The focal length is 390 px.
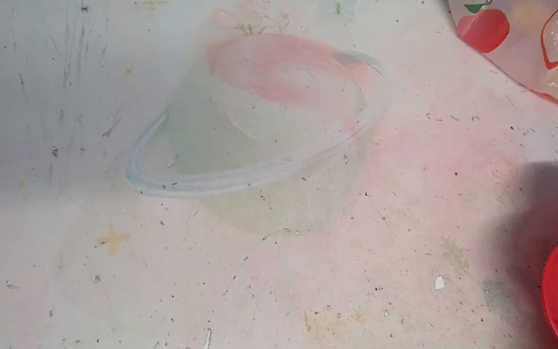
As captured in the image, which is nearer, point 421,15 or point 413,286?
point 413,286

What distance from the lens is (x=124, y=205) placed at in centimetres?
33.1

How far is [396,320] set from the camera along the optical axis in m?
0.344

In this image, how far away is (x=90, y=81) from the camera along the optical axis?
36.0 centimetres

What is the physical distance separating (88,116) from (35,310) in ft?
0.502

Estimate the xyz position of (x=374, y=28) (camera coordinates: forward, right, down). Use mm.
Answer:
(442, 108, -154)

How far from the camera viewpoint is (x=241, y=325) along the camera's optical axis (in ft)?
1.045

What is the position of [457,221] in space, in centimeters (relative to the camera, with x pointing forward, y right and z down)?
(38.5, 17.6, 4.3)

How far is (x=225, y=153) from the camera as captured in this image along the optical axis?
362 mm

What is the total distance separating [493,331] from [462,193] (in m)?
0.123

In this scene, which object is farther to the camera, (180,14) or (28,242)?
(180,14)

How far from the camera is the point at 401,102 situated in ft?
1.366

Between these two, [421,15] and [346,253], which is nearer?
[346,253]

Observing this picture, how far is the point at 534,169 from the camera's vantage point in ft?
1.384

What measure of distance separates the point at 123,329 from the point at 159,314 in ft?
0.089

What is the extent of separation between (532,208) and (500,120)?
0.096 meters

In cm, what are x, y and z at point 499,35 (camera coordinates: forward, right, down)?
(43.7, 24.8, -14.6)

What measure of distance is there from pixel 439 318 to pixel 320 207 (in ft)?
0.462

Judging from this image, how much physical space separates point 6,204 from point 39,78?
0.109m

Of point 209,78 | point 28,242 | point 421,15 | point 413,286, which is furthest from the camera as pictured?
point 421,15

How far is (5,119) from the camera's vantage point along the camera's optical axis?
13.22 inches

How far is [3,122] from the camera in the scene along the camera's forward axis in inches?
13.18

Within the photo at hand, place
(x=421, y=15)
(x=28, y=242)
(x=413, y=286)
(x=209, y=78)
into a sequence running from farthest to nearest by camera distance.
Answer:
(x=421, y=15)
(x=209, y=78)
(x=413, y=286)
(x=28, y=242)
